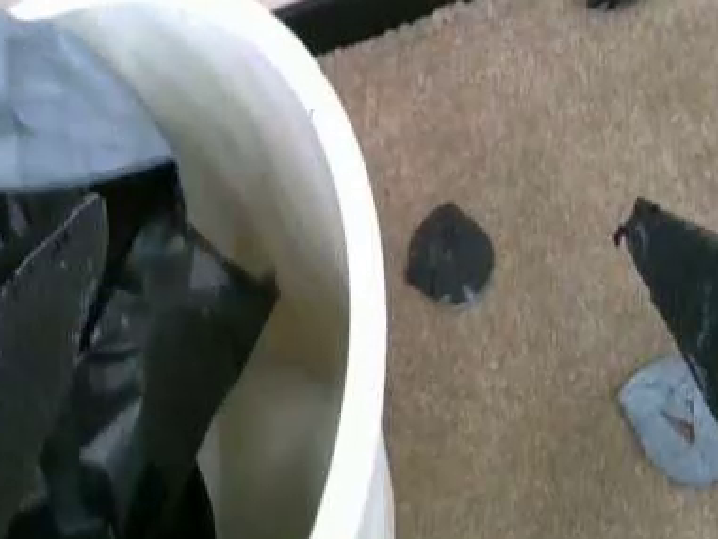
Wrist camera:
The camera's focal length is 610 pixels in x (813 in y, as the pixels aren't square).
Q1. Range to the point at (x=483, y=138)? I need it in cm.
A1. The camera is 51.1cm from the point at (x=483, y=138).

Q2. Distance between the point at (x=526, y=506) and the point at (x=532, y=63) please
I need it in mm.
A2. roughly 273mm

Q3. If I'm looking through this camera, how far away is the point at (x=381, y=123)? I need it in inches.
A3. 21.0in.

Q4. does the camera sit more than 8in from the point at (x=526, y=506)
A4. yes

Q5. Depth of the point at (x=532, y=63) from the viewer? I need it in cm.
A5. Roughly 52.6cm.

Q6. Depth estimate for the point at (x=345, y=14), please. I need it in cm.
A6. I'd say 54.4cm.

